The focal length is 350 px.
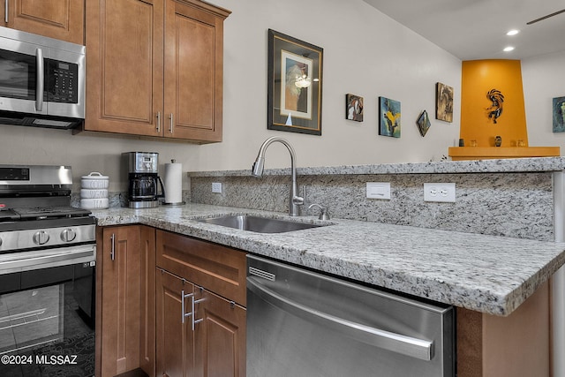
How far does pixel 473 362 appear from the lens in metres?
0.65

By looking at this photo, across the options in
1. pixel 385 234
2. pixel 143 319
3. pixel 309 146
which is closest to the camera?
pixel 385 234

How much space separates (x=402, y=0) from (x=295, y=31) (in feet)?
4.86

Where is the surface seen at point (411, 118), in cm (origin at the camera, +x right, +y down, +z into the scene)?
(170, -92, 458)

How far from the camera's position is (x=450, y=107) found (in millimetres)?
5430

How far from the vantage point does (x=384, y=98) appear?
13.4 feet

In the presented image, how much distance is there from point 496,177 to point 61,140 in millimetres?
2243

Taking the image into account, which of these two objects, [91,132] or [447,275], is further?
[91,132]

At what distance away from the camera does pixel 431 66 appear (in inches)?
196

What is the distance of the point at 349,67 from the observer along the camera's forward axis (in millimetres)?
3645

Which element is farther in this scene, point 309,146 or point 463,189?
point 309,146

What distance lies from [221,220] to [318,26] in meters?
2.37

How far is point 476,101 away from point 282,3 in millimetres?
4135

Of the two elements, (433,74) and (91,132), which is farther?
(433,74)

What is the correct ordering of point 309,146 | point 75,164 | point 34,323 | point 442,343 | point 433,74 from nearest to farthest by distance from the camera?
1. point 442,343
2. point 34,323
3. point 75,164
4. point 309,146
5. point 433,74

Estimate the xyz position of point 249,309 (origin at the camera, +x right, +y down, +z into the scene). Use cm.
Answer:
(-10, 38, 110)

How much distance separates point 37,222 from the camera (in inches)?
58.2

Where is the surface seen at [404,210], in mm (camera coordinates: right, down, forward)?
(489, 88, 1395)

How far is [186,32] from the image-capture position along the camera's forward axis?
86.6 inches

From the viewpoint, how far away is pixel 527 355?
0.86 m

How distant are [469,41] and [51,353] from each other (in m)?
5.80

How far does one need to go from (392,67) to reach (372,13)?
0.66 meters

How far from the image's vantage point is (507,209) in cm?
113
